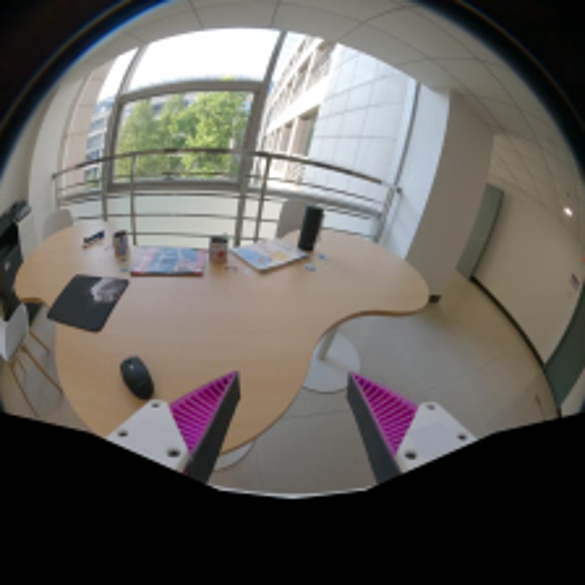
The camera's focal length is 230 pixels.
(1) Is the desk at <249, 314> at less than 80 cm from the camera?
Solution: Yes
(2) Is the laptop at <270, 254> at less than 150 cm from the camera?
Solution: Yes
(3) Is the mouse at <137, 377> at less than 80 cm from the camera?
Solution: Yes
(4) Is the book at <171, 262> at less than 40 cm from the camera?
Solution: No
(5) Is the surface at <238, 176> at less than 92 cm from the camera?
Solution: No
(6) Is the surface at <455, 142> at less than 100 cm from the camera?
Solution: No
